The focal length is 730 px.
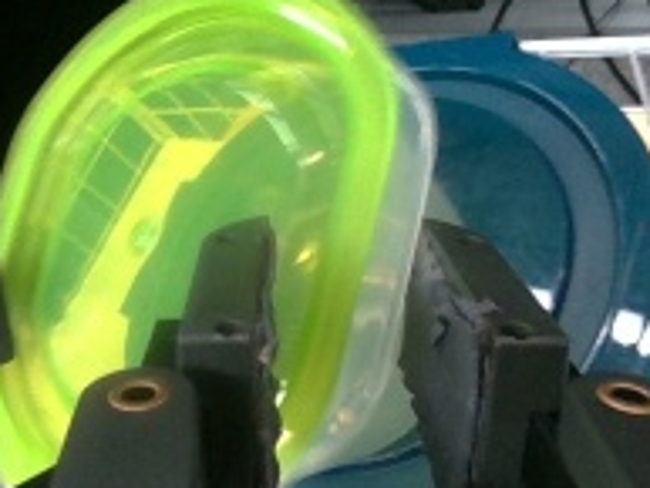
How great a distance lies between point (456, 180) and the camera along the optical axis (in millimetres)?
193

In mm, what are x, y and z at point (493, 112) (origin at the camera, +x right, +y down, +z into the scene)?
(43, -34, 194)

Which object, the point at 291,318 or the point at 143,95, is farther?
the point at 143,95

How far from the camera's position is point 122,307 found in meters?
0.155

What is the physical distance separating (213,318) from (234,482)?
18 millimetres

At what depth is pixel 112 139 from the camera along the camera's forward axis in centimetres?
16.3

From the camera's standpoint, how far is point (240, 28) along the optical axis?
0.152 m

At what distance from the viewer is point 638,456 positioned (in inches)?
2.54

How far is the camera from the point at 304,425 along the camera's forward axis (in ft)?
0.360

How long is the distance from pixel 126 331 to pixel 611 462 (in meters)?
0.112

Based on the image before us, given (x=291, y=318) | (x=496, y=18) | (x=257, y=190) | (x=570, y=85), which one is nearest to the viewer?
(x=291, y=318)

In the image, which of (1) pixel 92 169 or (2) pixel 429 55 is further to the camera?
(2) pixel 429 55

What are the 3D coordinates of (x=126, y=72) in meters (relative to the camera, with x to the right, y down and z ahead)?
(-0.045, -0.039, 0.164)

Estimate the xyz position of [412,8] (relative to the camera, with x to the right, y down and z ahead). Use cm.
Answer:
(19.1, -52.2, 164.2)

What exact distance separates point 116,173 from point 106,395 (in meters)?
0.100

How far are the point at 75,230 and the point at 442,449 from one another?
0.346ft

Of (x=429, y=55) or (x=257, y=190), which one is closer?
(x=257, y=190)

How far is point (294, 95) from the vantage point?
146mm

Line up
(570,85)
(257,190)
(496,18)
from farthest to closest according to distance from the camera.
(496,18)
(570,85)
(257,190)

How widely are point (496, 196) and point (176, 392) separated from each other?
0.129 meters

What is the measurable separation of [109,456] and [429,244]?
2.19 inches

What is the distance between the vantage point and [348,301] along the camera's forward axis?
0.110m

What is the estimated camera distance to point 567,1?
1.465 meters
